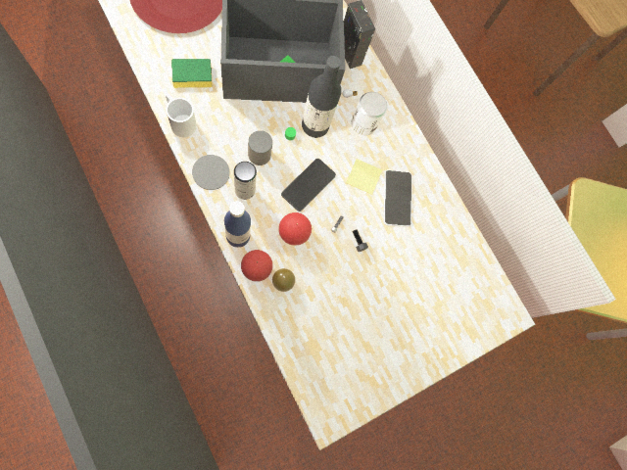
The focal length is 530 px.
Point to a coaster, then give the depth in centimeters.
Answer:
[211,171], 134.9 centimeters

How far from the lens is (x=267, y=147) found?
1302 millimetres

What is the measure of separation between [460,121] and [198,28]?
76.0 centimetres

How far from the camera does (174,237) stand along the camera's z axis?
196.2 centimetres

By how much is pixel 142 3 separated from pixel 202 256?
0.882 metres

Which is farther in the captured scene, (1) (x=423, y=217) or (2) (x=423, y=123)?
(2) (x=423, y=123)

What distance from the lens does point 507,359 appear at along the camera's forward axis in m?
2.007

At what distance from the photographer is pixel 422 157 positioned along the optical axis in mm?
1441

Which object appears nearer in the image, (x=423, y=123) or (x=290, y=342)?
(x=290, y=342)

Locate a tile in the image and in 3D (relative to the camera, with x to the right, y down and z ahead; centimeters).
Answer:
(363, 176), at (13.4, -15.5, 140.1)

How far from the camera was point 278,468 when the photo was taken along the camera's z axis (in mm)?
1807

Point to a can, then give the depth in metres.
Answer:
(245, 180), 1.219 metres

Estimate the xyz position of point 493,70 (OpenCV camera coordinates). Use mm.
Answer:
(795, -730, 2331)

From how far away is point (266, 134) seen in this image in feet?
4.300

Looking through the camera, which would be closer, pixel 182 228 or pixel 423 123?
pixel 423 123

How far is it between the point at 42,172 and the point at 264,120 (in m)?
0.552

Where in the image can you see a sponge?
[191,72]

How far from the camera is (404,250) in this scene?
1.366 m

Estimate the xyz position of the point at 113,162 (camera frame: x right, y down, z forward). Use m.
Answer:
(-0.763, -0.278, 2.005)

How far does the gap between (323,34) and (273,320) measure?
79.1cm

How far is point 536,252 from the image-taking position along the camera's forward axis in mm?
1387
